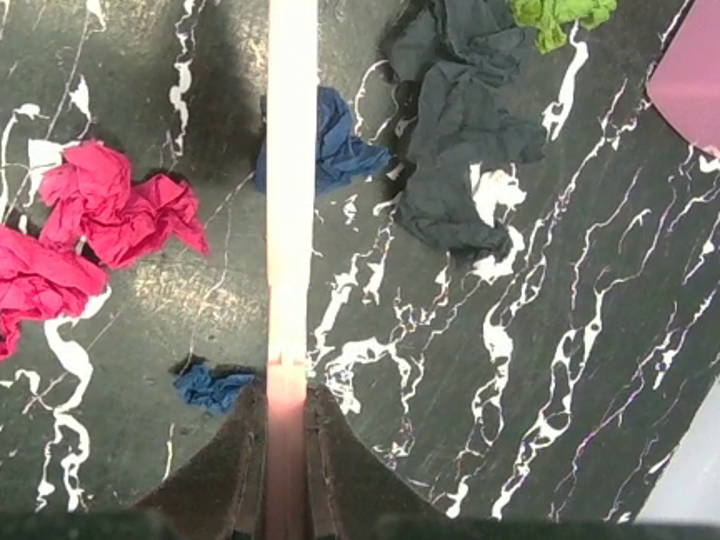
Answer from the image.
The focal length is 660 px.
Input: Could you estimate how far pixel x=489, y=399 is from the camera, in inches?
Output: 14.8 inches
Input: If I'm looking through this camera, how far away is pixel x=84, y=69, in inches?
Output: 9.8 inches
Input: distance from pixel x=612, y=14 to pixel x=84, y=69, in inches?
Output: 9.6 inches
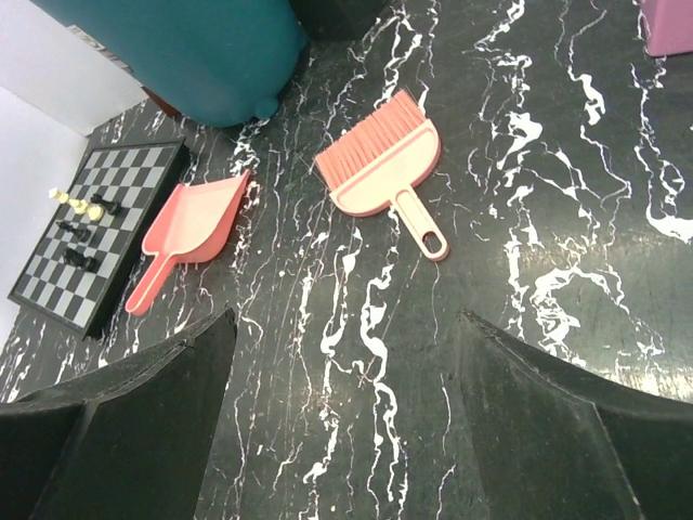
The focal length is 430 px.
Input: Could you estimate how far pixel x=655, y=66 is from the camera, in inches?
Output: 12.4 inches
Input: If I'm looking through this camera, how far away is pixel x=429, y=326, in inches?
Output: 12.9 inches
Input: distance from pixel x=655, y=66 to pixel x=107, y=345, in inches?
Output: 25.4 inches
